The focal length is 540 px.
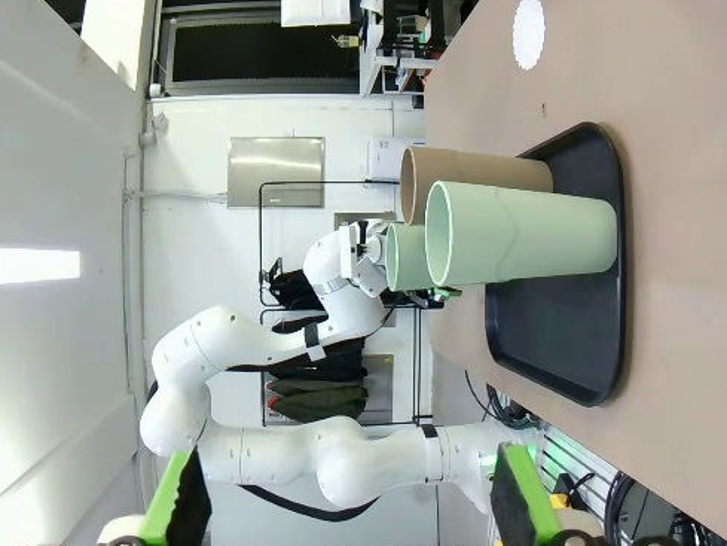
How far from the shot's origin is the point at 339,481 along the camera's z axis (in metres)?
0.892

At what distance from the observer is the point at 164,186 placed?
14.561 ft

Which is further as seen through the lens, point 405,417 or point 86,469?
point 405,417

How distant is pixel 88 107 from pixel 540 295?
3.734 meters

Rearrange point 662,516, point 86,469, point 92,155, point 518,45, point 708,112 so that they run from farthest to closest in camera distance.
point 92,155 → point 86,469 → point 518,45 → point 662,516 → point 708,112

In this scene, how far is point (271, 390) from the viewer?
150.34 inches

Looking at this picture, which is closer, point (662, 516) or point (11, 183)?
point (662, 516)

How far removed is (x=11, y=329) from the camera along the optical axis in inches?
93.13

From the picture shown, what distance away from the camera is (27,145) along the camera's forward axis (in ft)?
8.397

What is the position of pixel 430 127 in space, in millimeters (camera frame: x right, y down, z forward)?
(141, -305, 1100)

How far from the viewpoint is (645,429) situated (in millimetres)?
385

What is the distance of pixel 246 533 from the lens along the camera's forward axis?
435.6cm

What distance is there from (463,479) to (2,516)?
2.269 metres

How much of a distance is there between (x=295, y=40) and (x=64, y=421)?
361.4cm

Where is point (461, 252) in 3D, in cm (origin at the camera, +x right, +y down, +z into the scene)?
(7.5, -1.6, 40.6)

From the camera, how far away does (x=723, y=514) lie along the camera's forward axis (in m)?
0.278

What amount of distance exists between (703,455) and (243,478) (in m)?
0.807

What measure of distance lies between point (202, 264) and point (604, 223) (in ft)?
14.273

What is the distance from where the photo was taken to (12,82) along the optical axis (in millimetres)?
2341

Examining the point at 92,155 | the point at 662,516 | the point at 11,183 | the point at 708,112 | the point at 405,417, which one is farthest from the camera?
the point at 405,417

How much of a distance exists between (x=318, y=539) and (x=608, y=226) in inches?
184.43

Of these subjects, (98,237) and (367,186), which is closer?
(98,237)

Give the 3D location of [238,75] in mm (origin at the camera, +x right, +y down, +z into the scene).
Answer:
(-1081, -1759, 4479)
